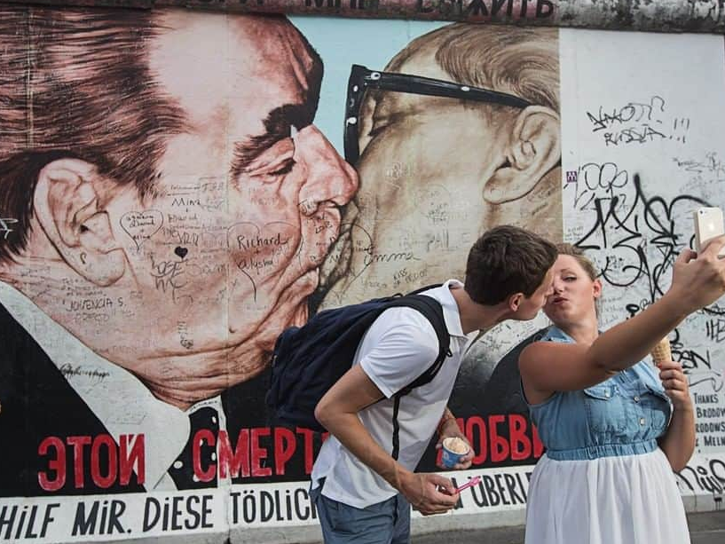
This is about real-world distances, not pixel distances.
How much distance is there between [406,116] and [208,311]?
2.23m

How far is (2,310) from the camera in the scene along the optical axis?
5.45m

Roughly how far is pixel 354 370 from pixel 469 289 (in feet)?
1.56

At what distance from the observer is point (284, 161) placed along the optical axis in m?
5.87

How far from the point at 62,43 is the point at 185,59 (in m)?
0.93

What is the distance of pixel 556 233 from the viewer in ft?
20.5

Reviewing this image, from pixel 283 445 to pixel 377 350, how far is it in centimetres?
358

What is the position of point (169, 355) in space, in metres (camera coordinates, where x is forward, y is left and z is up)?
(5.64, 1.47, -0.64)

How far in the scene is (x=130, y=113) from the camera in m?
5.69

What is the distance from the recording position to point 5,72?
219 inches

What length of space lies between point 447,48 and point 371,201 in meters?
1.44

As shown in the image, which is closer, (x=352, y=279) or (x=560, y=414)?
(x=560, y=414)

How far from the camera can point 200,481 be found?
18.2ft

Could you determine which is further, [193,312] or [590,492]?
[193,312]

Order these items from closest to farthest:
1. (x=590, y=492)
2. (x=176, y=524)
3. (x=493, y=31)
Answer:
(x=590, y=492) < (x=176, y=524) < (x=493, y=31)

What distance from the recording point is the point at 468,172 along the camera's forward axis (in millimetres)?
6123

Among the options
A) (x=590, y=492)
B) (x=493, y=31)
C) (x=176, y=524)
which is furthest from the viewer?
(x=493, y=31)

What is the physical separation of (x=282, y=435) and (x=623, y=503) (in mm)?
3753

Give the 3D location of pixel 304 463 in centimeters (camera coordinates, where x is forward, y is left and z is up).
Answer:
(569, 44, -147)

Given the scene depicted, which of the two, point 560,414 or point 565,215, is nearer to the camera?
point 560,414

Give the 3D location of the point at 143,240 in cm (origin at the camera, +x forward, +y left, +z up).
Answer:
(563, 167, 24)

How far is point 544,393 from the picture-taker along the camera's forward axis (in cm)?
239

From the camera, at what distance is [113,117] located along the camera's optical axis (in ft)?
18.6
